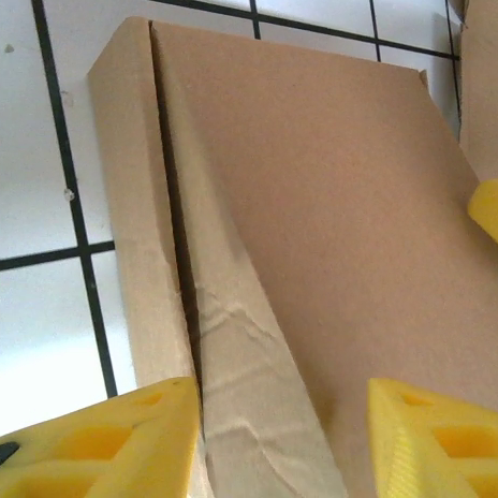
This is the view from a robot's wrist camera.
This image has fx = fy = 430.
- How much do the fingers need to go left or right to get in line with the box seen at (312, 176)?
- Best guess: 1.0 cm right.
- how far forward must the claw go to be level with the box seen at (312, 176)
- 6.0 cm ahead.
